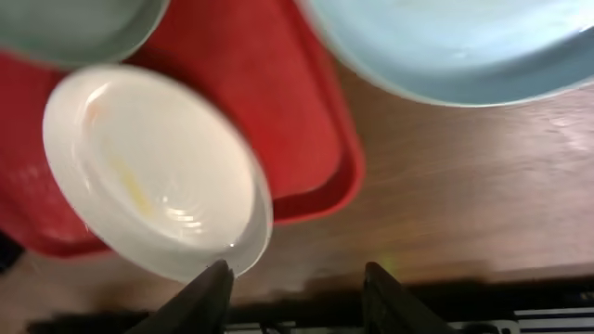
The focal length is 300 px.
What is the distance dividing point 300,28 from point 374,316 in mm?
137

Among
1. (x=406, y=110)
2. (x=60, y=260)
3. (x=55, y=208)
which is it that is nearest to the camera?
(x=406, y=110)

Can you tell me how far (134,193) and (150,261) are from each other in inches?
2.61

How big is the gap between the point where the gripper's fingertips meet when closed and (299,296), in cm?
23.9

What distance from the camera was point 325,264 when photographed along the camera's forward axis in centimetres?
27.3

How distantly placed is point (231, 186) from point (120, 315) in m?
0.364

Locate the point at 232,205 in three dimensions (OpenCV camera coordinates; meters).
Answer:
(-0.049, 0.031, 0.239)

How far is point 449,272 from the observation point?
0.804 ft

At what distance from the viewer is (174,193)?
0.828ft

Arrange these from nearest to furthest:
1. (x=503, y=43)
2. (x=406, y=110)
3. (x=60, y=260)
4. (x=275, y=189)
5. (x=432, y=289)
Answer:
1. (x=503, y=43)
2. (x=406, y=110)
3. (x=275, y=189)
4. (x=432, y=289)
5. (x=60, y=260)

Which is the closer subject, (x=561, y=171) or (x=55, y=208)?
(x=561, y=171)

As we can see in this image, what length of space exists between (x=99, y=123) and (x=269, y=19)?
0.536ft

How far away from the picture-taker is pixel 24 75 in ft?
0.723

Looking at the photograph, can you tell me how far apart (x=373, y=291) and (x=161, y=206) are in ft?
0.753

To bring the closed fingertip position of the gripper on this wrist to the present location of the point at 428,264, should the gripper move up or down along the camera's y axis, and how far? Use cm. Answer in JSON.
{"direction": "down", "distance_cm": 4.6}

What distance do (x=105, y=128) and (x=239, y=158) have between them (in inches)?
4.55

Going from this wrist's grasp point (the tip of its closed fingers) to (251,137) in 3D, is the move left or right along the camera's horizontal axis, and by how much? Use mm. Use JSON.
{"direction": "left", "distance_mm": 29}

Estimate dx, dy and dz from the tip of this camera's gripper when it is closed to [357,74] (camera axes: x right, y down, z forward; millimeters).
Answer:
(35, -85, 72)

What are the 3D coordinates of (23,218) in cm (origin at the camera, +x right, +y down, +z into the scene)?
(-30.7, 6.0, 33.9)

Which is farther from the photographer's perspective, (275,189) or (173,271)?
(173,271)

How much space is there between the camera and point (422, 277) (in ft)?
0.835

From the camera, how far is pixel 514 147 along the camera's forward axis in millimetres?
176

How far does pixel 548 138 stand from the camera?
169mm

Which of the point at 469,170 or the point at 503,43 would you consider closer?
the point at 503,43

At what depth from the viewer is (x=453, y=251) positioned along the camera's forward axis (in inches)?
9.16

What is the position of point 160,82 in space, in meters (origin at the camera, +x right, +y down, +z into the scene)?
(-0.086, -0.054, 0.192)

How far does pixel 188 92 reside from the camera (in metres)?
0.192
